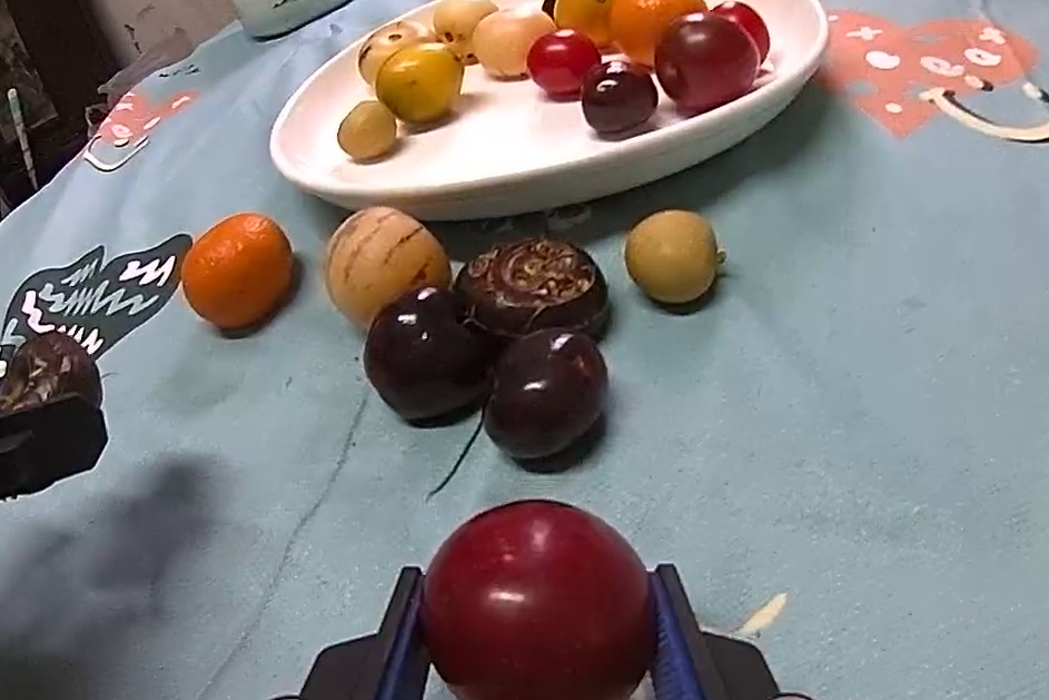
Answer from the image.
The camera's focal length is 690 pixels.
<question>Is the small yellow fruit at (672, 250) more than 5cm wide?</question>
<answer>No</answer>
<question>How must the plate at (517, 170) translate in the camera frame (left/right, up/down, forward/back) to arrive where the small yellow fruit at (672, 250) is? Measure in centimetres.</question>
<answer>4.3cm right / 2.8cm down / 1.4cm back</answer>
